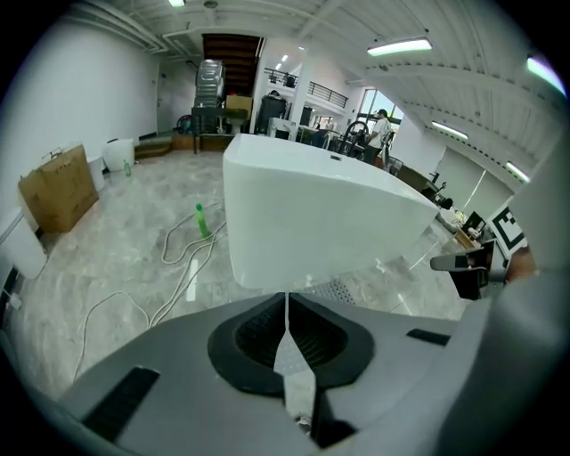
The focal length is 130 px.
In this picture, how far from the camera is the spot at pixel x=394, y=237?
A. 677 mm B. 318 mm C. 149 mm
A. 677 mm
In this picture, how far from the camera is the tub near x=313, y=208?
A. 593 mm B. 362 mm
B. 362 mm
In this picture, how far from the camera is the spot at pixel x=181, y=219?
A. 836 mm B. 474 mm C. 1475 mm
A. 836 mm
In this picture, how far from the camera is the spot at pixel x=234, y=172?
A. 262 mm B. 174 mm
A. 262 mm
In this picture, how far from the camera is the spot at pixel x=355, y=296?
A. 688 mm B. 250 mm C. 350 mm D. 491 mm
A. 688 mm
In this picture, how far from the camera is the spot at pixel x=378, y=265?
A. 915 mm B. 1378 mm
A. 915 mm
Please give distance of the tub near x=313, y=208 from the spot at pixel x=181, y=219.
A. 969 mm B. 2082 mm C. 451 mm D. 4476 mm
A. 969 mm
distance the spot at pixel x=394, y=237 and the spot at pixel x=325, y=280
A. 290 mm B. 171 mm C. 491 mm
C. 491 mm
